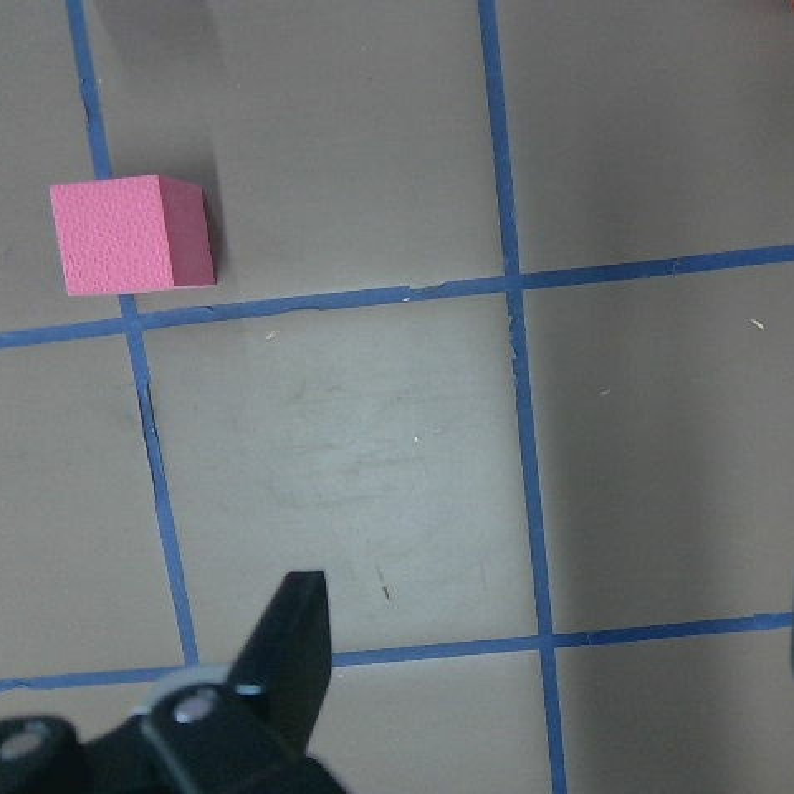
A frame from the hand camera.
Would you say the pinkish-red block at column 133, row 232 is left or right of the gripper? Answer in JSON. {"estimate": "left"}
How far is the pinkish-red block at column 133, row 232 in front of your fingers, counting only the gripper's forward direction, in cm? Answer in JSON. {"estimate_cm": 26.8}
